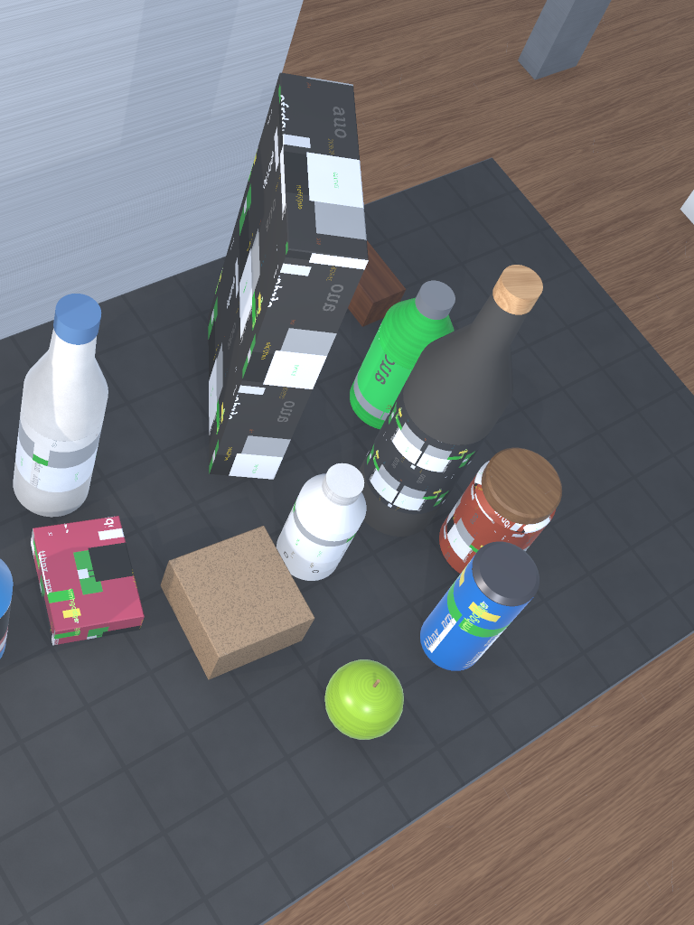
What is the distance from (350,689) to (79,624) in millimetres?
206

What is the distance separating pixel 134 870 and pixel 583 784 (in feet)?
4.259

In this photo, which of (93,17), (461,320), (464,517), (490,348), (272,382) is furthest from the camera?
(93,17)

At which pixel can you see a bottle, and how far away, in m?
(445, 411), 0.973 m

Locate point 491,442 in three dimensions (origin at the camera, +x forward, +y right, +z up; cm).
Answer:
(120.7, 13.1, 1.9)

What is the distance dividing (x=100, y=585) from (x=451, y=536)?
293 millimetres

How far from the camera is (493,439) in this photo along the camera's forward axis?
1209 mm

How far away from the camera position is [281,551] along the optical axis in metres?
1.077

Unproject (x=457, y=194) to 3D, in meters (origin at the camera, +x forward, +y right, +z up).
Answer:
(1.360, 0.114, 0.275)

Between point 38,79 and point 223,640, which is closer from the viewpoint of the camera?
point 223,640

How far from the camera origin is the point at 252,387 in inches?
39.50

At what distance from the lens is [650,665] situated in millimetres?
2243

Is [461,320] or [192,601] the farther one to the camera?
[461,320]

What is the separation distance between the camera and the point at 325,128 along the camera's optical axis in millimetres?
936

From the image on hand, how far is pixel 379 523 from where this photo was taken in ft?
3.664

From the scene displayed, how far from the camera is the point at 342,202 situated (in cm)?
90.3

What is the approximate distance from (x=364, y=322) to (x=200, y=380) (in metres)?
0.172

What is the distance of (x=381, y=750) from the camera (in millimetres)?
1024
